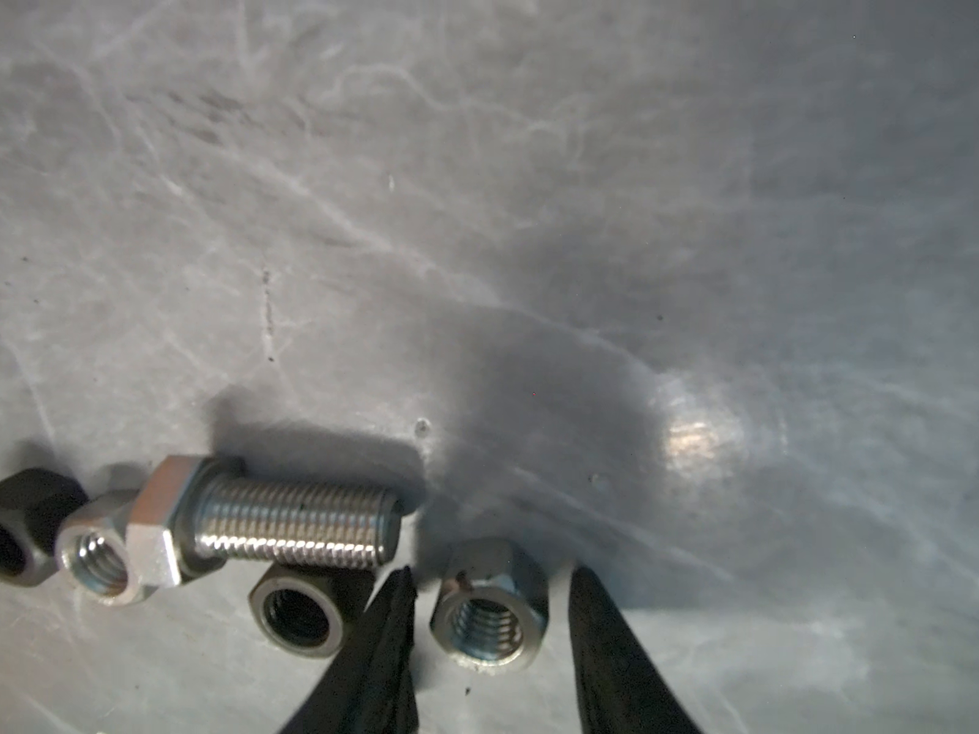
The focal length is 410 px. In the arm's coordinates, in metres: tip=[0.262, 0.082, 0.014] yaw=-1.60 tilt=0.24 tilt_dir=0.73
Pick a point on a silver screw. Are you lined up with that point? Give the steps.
Silver screw: at (291, 525)
Where the gripper would land: (486, 592)
Gap right in the image ≈ -0.038 m
Gap up in the image ≈ 0.021 m
Image right, in the arm's axes = (cos(yaw), sin(yaw)) = (cos(-1.60), sin(-1.60)) = (-0.029, -1.000)
Image up, in the arm's axes = (-sin(yaw), cos(yaw)) = (1.000, -0.029)
Move = gap right × image right + gap up × image up = -0.038 × (-0.029, -1.000) + 0.021 × (1.000, -0.029) = (0.022, 0.037) m
Goal = tip + move = (0.262, 0.082) + (0.022, 0.037) = (0.284, 0.119) m
Length of the move = √(0.022² + 0.037²) = 0.043 m
Lined up (within 0.02 m)? 0.043 ≥ 0.02, so no
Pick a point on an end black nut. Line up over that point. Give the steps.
End black nut: at (5, 537)
Where the gripper would land: (486, 592)
Gap right in the image ≈ -0.122 m
Gap up in the image ≈ 0.004 m
Image right, in the arm's axes = (cos(yaw), sin(yaw)) = (cos(-1.60), sin(-1.60)) = (-0.029, -1.000)
Image up, in the arm's axes = (-sin(yaw), cos(yaw)) = (1.000, -0.029)
Move = gap right × image right + gap up × image up = -0.122 × (-0.029, -1.000) + 0.004 × (1.000, -0.029) = (0.008, 0.122) m
Goal = tip + move = (0.262, 0.082) + (0.008, 0.122) = (0.270, 0.204) m
Length of the move = √(0.008² + 0.122²) = 0.122 m
Lined up already (within 0.02 m)? 0.122 ≥ 0.02, so no
